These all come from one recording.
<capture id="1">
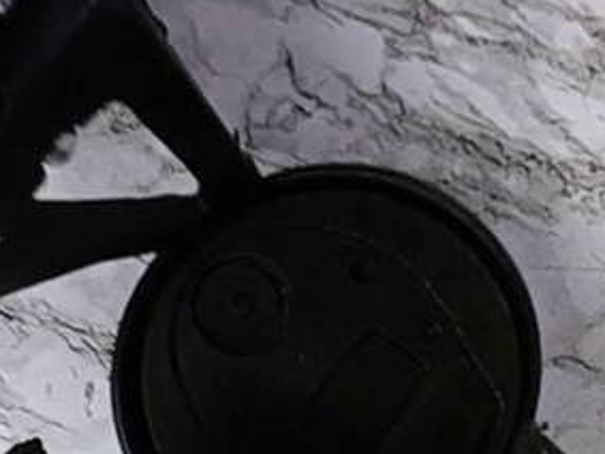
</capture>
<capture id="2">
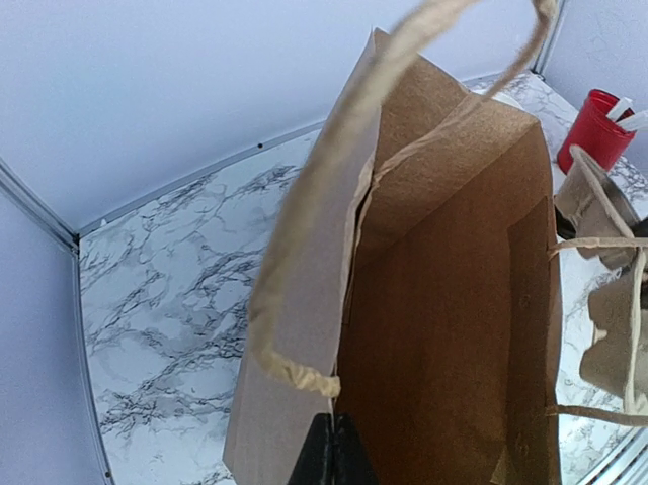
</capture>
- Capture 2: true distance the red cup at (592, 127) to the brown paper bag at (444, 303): 47.1 centimeters
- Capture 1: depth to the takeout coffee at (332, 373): 13.5 centimeters
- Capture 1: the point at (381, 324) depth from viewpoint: 13.6 centimeters
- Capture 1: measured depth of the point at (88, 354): 25.6 centimeters
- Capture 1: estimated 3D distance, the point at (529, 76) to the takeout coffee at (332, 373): 19.9 centimeters
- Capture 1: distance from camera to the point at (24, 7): 9.0 centimeters
